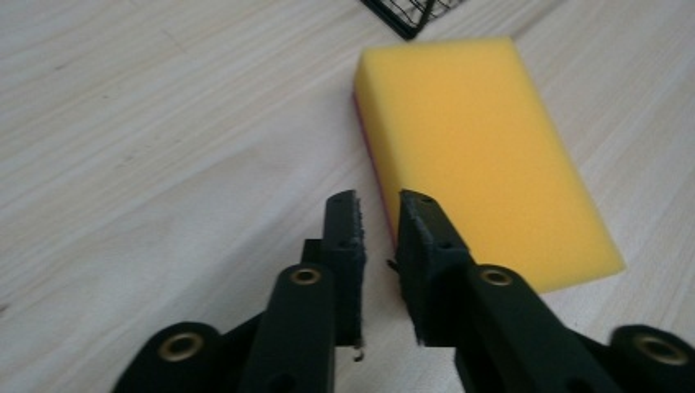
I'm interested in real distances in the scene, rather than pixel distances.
**Question:** Tell me how far it is between point 204,180 and point 110,108. A rough figure will do.
**Answer:** 55 mm.

**Question:** Judge whether point 328,79 lies more than 200 mm away from the camera. (Y/N)
**Answer:** N.

**Question:** Compare the depth of point 531,59 and point 282,141. Which is farther?
**Answer:** Point 531,59.

